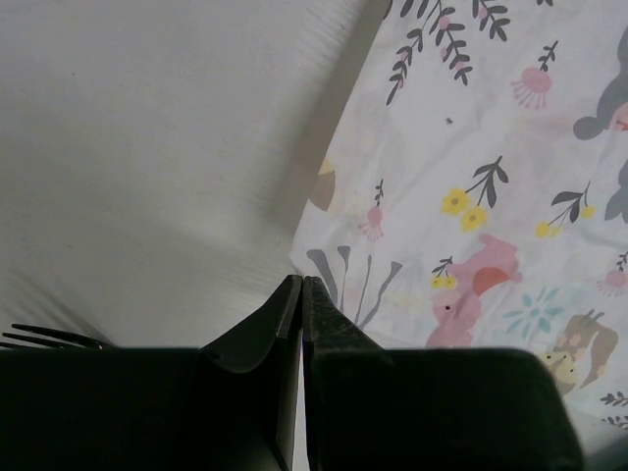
The depth of the surface at [468, 15] is 171 mm.
The real-world distance between the surface at [544, 259] and the surface at [484, 19] is approximately 133 mm.
Straight-line distance, the surface at [204, 84] to the surface at [468, 15]: 122 mm.
In camera coordinates, the surface at [382, 167] has a depth of 182 mm.
The distance from the camera to the surface at [544, 259] is 220 mm.
